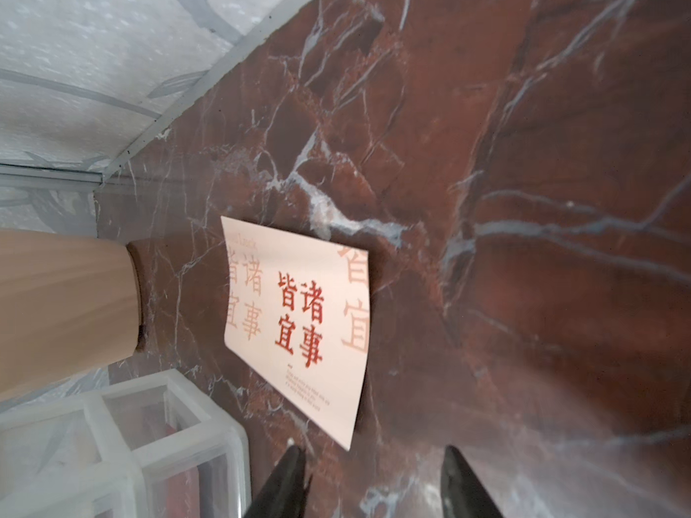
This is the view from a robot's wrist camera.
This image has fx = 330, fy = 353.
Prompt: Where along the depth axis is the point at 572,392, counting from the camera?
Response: 95 millimetres or so.

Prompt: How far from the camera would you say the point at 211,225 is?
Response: Estimated at 282 millimetres.

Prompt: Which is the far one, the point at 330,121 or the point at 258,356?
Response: The point at 258,356, by depth.

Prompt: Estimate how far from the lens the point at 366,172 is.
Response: It's about 153 millimetres away.

